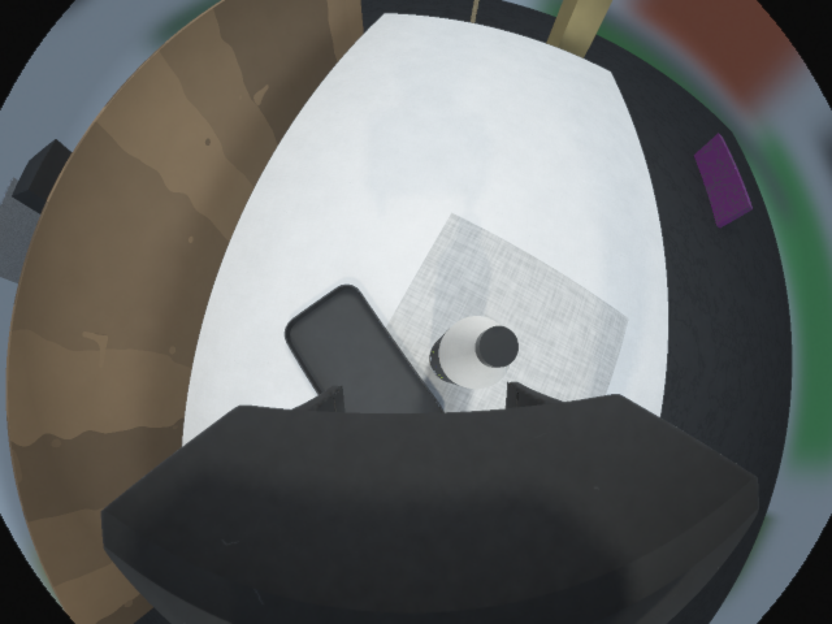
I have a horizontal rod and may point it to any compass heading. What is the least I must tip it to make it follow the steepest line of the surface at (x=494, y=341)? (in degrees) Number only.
0

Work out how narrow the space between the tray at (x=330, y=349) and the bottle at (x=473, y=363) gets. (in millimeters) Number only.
18

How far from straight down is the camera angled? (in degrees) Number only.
12

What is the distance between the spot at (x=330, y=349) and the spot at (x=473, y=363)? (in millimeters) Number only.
241

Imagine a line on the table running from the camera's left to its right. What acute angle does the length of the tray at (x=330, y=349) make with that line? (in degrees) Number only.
55

